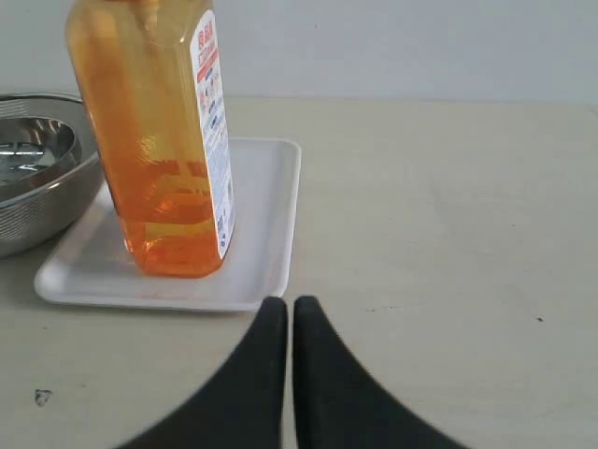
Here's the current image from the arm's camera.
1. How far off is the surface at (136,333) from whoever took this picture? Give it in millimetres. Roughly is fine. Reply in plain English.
Maybe 335 mm.
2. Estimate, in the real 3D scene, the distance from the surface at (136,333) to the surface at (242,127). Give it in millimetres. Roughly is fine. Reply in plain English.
Just about 336 mm.
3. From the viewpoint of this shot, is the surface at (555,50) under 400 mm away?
No.
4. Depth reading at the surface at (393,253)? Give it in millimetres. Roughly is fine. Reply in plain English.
Depth: 401 mm.
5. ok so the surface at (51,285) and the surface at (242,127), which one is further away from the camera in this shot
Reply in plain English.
The surface at (242,127) is further away.
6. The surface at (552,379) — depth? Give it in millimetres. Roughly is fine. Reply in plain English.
It's about 301 mm away.
